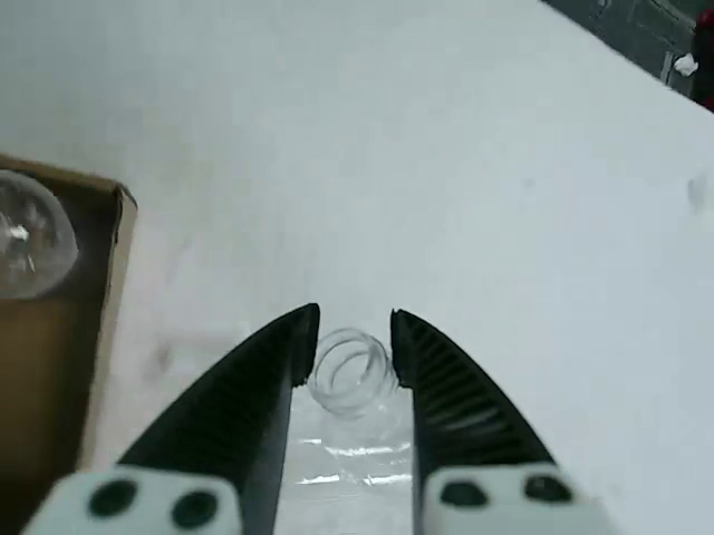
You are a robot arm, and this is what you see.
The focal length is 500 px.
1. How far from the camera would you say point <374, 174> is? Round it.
11 inches
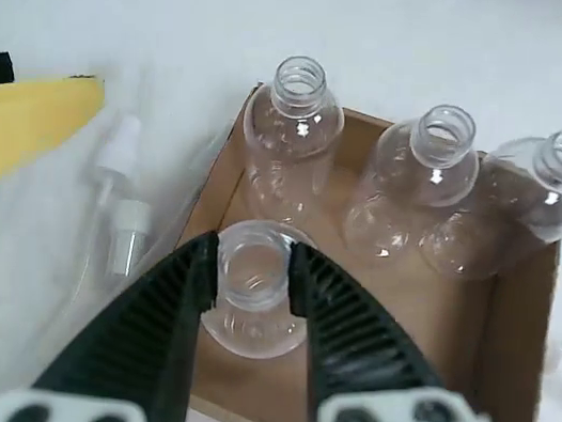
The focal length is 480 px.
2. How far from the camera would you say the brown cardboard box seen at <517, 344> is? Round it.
9 inches
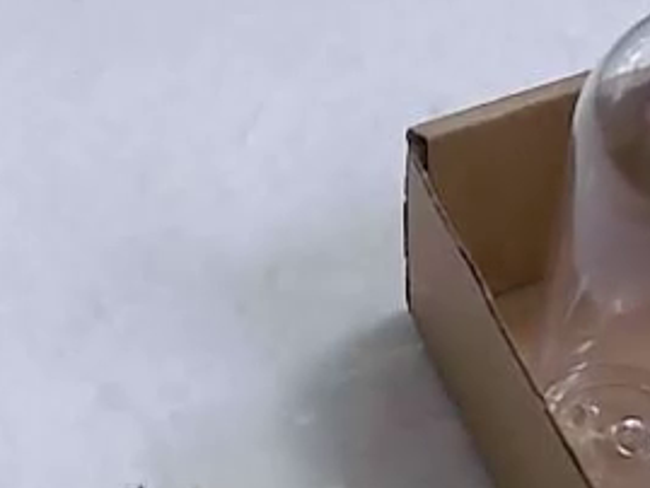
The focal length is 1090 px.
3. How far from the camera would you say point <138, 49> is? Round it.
12 inches
